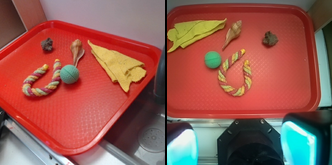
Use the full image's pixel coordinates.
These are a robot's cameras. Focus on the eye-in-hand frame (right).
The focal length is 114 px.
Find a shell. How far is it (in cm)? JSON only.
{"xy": [232, 33], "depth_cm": 27.7}
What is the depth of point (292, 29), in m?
0.309
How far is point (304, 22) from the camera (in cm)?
30.8
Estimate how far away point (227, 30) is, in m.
0.304
